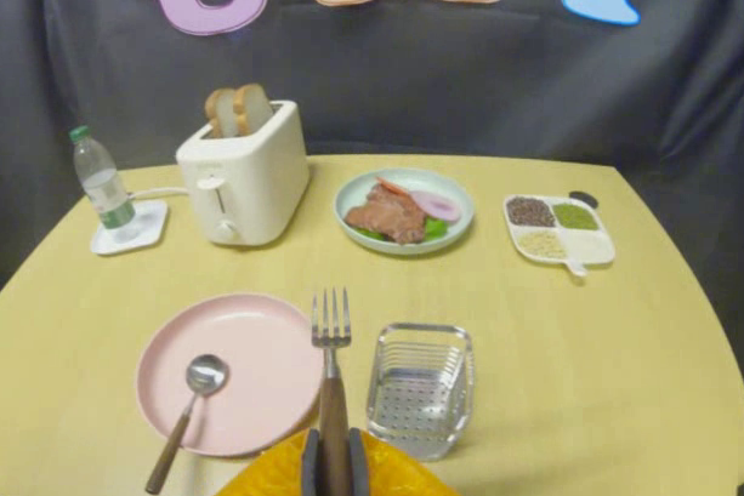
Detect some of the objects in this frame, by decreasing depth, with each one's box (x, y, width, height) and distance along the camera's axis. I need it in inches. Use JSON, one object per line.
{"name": "white square coaster", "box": [90, 200, 77, 56], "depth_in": 25.0}
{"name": "light green plate", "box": [333, 167, 142, 89], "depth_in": 24.3}
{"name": "cooked meat", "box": [346, 184, 80, 60], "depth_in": 20.5}
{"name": "clear plastic bottle", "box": [70, 126, 65, 103], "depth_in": 20.0}
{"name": "bread slice", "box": [232, 84, 40, 52], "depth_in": 19.8}
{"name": "white toaster", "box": [176, 101, 133, 145], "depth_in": 19.1}
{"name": "white divided sauce dish", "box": [504, 195, 111, 81], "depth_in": 18.7}
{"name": "spoon with wooden handle", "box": [144, 354, 84, 141], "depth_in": 15.6}
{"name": "pink plate", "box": [136, 293, 187, 163], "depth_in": 15.5}

